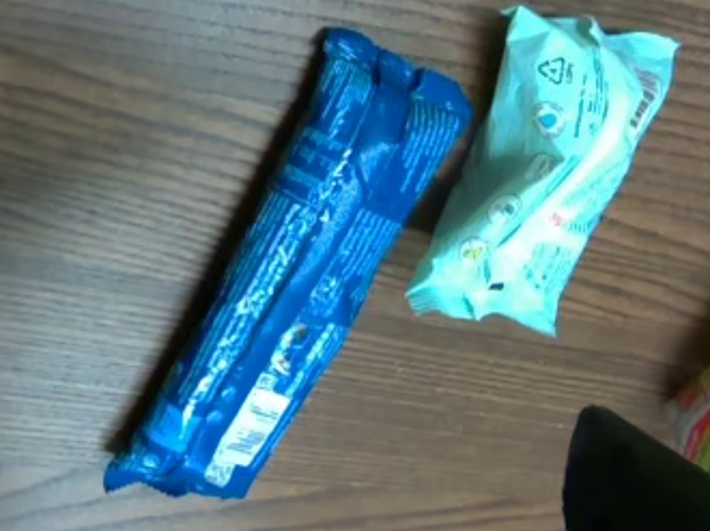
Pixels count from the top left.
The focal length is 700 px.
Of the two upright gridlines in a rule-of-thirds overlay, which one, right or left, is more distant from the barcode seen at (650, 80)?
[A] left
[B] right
A
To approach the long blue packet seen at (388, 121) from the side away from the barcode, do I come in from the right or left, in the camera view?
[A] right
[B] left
B
